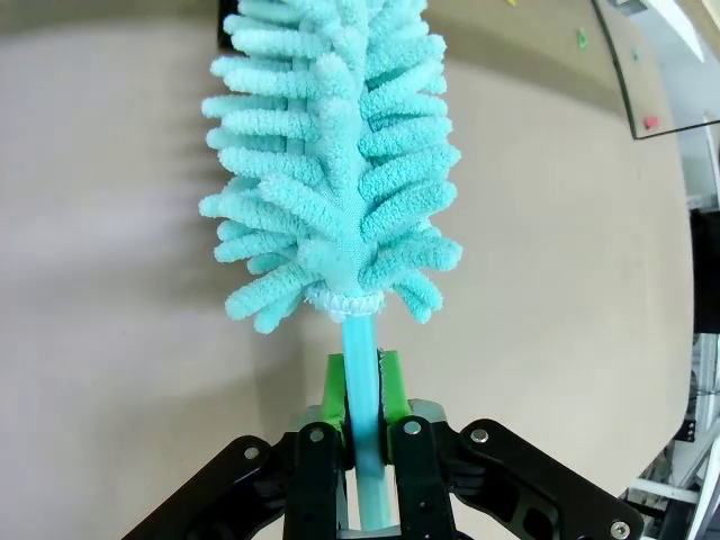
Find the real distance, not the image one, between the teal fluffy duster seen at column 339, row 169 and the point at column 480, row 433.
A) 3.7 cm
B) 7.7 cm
B
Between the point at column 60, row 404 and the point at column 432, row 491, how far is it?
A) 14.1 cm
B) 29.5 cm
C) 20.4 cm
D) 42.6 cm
A
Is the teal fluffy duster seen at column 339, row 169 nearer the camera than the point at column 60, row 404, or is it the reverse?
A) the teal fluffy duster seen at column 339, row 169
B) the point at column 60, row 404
A
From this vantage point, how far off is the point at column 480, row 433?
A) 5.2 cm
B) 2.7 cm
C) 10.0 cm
C
